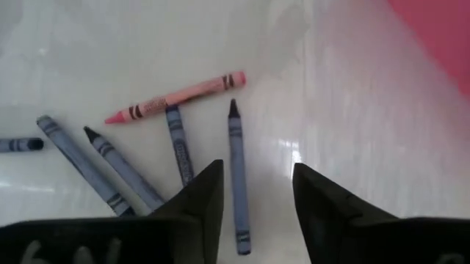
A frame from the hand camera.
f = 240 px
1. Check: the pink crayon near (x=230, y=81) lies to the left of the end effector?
Yes.
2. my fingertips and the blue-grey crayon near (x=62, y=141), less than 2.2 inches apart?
No.
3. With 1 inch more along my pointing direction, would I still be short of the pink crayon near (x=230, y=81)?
Yes.
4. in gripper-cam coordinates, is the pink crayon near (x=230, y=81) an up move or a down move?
Up, in its own frame.
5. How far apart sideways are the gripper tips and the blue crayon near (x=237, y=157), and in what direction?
Around 0.4 inches to the left.
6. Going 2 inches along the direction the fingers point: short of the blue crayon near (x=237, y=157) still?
No.
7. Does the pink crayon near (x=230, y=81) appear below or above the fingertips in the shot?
In the shot, the pink crayon near (x=230, y=81) is above the fingertips.
